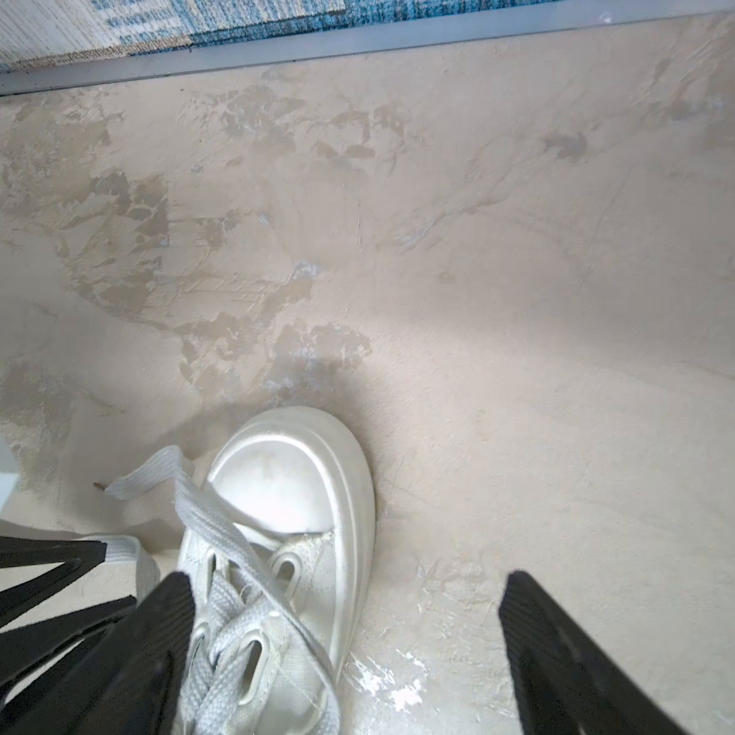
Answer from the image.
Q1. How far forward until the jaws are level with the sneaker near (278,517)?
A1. To be level with the sneaker near (278,517), the gripper must still advance 3.0 inches.

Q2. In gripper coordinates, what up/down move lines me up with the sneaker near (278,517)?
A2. The TCP, moving up or down in the gripper frame to center on the sneaker near (278,517), needs to go 2.1 inches down.

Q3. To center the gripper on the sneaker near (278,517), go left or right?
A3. Horizontally, the sneaker near (278,517) is offset from the gripper to the left.

